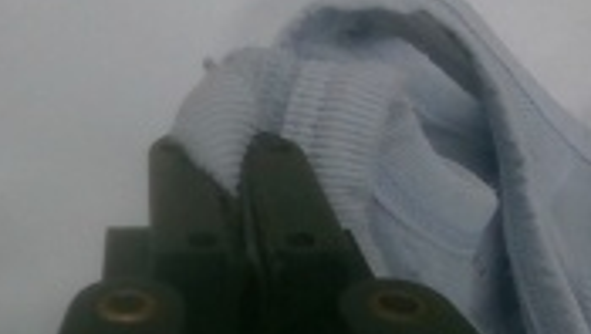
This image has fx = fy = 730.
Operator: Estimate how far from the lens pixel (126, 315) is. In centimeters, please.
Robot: 7 centimeters.
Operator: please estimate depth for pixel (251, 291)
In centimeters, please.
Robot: 9 centimeters.
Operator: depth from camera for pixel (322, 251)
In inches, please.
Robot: 3 inches.
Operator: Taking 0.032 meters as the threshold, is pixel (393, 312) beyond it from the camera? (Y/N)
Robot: Y.
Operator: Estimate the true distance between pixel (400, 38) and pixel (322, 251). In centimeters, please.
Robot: 16 centimeters.
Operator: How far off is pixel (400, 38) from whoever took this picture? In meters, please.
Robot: 0.23 meters.
